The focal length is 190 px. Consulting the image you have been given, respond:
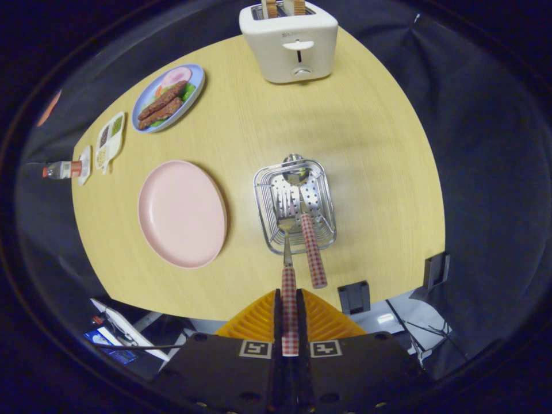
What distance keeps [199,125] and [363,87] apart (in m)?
0.318

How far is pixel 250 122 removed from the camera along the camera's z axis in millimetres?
282

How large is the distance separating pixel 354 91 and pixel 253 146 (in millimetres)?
221

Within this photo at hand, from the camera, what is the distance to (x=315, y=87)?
0.260 metres

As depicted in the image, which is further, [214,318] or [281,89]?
[214,318]

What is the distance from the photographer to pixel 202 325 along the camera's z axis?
41.34 inches

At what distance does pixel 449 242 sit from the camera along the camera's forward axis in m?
0.232

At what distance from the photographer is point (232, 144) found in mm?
290

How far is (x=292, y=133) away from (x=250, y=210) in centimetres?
15.8

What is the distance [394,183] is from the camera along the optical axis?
0.254m

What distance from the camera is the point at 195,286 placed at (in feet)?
1.066

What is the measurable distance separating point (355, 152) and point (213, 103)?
0.918ft

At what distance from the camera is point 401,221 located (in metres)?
0.256

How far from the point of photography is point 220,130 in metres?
0.291

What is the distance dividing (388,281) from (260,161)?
1.073ft

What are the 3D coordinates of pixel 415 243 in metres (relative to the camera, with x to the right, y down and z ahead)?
(0.243, 0.073, 0.252)

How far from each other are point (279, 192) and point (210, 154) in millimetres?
152

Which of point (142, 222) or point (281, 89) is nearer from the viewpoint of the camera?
point (281, 89)

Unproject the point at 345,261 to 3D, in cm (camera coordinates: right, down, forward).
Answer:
(11.1, 10.3, 27.4)

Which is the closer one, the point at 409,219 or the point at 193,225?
the point at 409,219

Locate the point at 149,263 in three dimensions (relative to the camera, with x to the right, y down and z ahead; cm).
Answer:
(-30.5, 14.7, 34.1)
